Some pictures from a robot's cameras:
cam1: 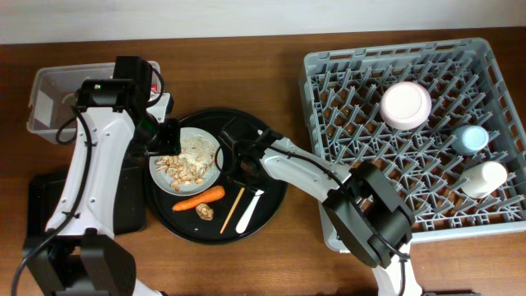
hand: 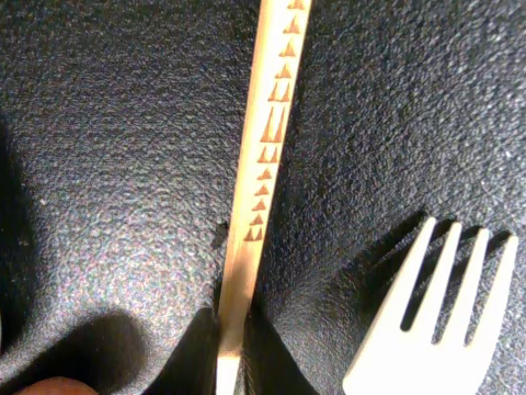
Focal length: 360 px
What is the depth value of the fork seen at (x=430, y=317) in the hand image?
0.085 metres
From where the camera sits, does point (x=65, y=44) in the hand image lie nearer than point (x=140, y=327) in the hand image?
yes
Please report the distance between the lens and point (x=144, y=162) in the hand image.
0.080 metres
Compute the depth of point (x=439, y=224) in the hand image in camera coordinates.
0.075 metres
